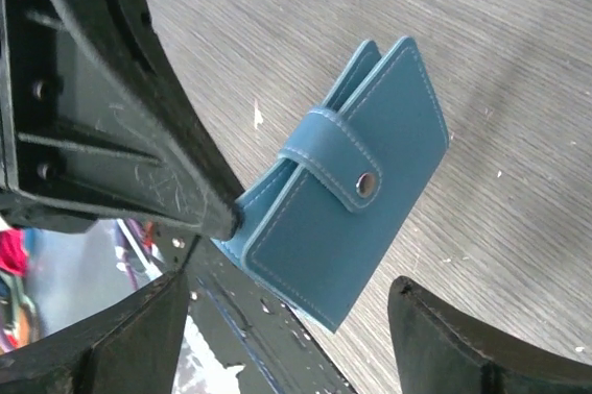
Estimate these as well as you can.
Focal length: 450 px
> What is the length of the blue wallet seen at (327, 205) at its widest or tallest, whichever is longer (mm)? Roughly is fine. Digits only.
104
